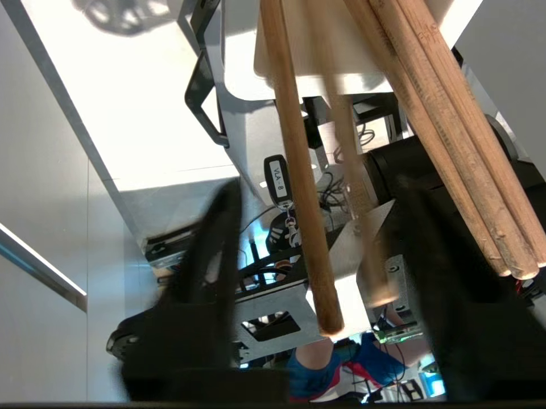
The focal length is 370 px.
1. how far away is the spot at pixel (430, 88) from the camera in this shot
0.113m
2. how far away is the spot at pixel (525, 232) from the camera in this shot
0.104m
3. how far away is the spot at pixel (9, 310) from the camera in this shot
0.452m
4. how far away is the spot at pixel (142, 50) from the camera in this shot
0.862m
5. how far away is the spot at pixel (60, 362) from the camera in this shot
0.558m
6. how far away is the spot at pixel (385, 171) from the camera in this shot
0.435m
